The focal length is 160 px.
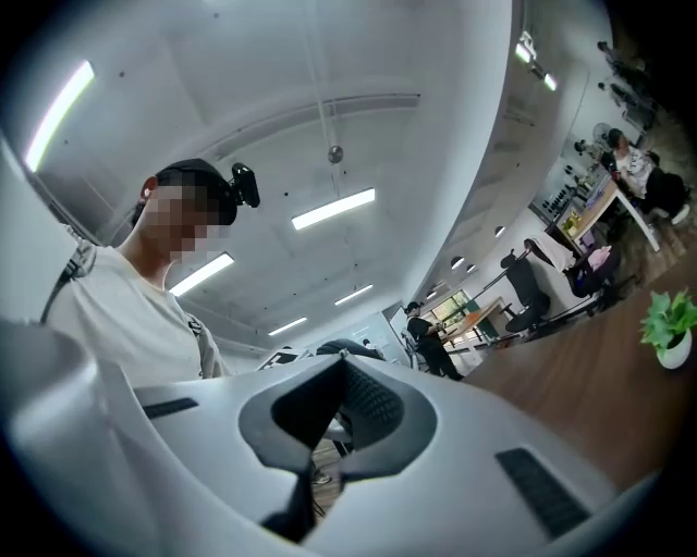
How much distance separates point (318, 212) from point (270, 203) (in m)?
1.026

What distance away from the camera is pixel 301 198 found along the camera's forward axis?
2591mm

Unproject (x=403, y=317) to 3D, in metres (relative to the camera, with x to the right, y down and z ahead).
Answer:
(1.256, 0.941, 3.400)

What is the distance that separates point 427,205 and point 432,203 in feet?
0.480

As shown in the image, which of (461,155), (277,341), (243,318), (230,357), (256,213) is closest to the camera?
(461,155)

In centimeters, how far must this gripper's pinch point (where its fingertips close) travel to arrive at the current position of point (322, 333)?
578.9

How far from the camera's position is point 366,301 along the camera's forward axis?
5.817 metres

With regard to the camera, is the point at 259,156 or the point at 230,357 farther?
the point at 230,357

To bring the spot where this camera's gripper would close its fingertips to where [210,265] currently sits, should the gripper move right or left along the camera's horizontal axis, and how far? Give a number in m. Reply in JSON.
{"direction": "left", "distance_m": 1.858}

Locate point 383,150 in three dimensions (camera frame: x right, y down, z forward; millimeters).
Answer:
(657, -2131, 2402)

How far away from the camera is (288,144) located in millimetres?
1785

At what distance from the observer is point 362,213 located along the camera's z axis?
3440mm

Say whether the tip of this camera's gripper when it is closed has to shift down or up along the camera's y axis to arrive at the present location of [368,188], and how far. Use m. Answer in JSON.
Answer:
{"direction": "up", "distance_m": 1.220}

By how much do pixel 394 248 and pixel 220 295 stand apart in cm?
497.5

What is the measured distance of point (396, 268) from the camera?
5399 millimetres

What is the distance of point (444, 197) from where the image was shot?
235.7cm

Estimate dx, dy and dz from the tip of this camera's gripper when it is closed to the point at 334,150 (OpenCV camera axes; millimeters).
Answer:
(-107, -1347, 1373)

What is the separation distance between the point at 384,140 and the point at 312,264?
310.9 cm

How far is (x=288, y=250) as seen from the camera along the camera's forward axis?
3411mm

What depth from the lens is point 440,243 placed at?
9.827ft

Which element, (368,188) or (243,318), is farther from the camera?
(243,318)

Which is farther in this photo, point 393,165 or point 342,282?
point 342,282

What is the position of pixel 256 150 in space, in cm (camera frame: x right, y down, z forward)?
(-115.7, -160.2, 167.3)

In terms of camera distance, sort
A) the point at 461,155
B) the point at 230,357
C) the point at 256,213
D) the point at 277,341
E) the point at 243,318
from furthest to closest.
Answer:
the point at 277,341
the point at 243,318
the point at 230,357
the point at 256,213
the point at 461,155

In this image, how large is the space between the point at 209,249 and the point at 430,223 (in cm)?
426.4

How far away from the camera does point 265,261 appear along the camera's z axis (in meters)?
3.356

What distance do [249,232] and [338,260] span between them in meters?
2.362
